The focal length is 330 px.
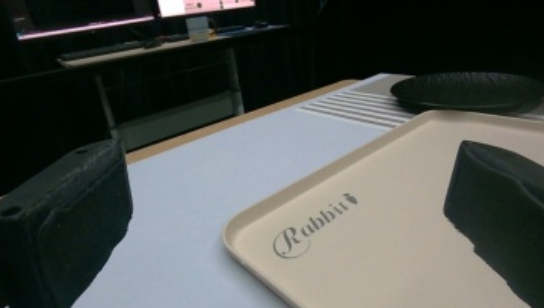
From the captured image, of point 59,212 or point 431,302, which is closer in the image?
point 59,212

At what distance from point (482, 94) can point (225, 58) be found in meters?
1.472

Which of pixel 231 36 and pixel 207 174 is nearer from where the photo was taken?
pixel 207 174

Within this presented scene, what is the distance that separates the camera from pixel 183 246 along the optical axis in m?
0.273

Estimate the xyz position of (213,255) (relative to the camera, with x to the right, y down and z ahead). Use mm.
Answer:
(-47, 82, 259)

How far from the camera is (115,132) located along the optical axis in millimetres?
1639

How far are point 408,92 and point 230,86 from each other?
57.74 inches

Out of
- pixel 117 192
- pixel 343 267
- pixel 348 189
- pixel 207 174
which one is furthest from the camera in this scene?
pixel 207 174

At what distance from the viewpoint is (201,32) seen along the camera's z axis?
58.25 inches

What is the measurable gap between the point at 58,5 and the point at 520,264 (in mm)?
1721

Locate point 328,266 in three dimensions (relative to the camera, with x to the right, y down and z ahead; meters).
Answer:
(0.040, 0.080, 0.232)

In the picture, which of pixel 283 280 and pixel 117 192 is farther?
pixel 283 280

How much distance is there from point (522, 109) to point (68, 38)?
1603mm

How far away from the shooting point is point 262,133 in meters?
0.508

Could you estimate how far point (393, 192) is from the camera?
30.9 centimetres

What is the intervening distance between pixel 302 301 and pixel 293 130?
32.2 cm

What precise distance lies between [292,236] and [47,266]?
220 mm

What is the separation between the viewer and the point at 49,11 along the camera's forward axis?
1344mm

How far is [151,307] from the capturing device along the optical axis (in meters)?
0.216

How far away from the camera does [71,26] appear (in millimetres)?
1397

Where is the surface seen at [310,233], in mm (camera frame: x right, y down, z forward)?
(31, 65, 268)

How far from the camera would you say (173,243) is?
0.279 meters

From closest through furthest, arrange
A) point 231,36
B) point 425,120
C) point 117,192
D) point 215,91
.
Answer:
point 117,192, point 425,120, point 231,36, point 215,91
